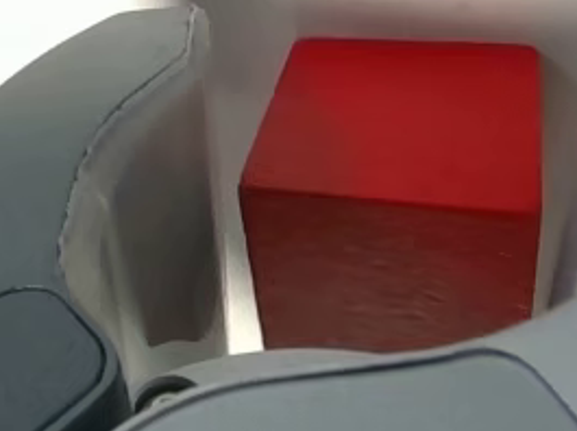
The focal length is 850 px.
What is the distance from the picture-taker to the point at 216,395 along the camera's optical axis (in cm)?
6.4

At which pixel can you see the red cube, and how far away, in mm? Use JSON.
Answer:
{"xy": [390, 190], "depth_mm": 118}

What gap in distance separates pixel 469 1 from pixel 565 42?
16mm

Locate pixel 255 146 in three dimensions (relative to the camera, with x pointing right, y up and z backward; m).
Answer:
(-0.005, 0.010, -0.126)

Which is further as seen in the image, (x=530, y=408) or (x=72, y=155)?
(x=72, y=155)

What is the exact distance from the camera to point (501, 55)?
0.137 m

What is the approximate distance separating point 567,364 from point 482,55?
0.081 metres

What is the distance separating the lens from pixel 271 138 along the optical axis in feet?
0.416

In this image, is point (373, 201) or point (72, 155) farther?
point (373, 201)

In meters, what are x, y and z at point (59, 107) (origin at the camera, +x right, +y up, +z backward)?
(-0.026, 0.012, -0.094)

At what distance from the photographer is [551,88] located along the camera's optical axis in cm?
14.3

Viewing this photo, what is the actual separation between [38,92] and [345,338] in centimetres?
6.3

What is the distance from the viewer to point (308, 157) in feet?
0.405

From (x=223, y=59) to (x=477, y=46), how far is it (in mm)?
45

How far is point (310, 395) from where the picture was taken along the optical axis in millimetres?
64

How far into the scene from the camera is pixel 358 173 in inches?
4.74

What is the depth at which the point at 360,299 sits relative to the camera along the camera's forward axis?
0.129 meters
